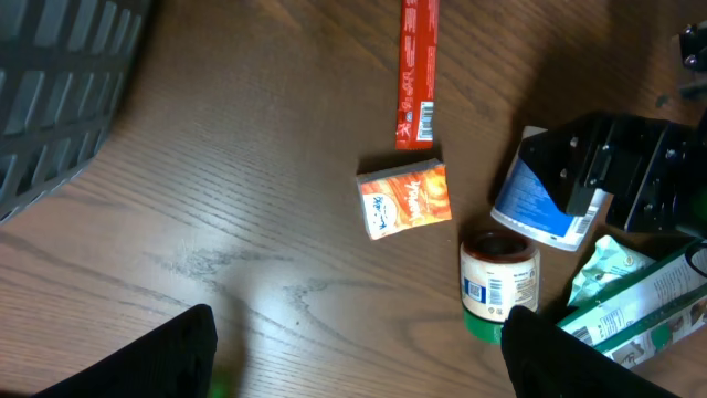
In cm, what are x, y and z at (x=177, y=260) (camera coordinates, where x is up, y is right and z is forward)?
(-5.3, -15.5, 31.0)

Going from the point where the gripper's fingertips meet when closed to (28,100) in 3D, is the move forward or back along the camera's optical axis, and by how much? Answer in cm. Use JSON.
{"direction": "forward", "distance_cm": 5.0}

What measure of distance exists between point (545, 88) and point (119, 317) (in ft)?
1.420

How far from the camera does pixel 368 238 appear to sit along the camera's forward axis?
334 mm

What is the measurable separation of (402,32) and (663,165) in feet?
0.642

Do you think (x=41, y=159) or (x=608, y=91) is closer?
(x=41, y=159)

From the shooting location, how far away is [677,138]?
200mm

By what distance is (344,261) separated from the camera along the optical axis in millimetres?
337

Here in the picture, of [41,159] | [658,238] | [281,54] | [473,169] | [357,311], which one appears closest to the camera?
[41,159]

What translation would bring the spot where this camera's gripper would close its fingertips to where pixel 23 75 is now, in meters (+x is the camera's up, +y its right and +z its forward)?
(0.082, -0.128, 0.042)

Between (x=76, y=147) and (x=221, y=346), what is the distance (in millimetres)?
216

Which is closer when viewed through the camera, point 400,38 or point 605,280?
point 400,38

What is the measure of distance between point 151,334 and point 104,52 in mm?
197

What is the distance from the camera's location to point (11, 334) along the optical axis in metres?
0.304

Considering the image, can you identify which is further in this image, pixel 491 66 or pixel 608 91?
pixel 608 91

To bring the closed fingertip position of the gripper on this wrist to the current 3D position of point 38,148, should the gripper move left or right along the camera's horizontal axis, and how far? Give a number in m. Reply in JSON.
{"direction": "left", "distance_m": 0.149}

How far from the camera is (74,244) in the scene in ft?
0.957

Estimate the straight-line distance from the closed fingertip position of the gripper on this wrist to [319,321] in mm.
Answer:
271

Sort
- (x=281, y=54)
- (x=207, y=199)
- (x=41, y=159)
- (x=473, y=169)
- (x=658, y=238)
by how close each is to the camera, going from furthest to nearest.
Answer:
(x=658, y=238)
(x=473, y=169)
(x=207, y=199)
(x=281, y=54)
(x=41, y=159)

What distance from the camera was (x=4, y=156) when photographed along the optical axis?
144 mm

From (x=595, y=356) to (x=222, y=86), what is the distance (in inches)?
11.18

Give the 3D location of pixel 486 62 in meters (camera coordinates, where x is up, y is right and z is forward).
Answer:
(0.118, 0.112, 0.307)

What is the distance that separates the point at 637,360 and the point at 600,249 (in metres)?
0.163

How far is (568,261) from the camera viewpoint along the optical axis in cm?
38.0

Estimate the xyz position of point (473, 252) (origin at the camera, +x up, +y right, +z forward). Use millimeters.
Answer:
(-46, 102, 311)

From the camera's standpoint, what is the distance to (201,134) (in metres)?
0.285

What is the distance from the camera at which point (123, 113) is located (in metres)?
0.271
